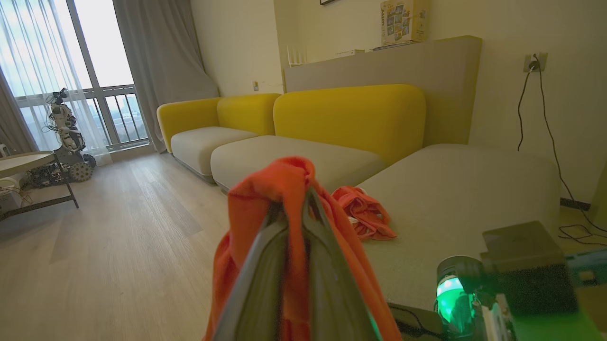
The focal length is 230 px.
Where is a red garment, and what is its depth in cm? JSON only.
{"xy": [361, 206], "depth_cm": 53.3}
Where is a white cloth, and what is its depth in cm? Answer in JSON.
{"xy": [43, 74], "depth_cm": 247.4}
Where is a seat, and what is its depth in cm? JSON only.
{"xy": [346, 165], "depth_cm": 106.5}
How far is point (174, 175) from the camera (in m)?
2.28
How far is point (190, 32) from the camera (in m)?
3.26
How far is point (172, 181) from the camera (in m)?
2.13
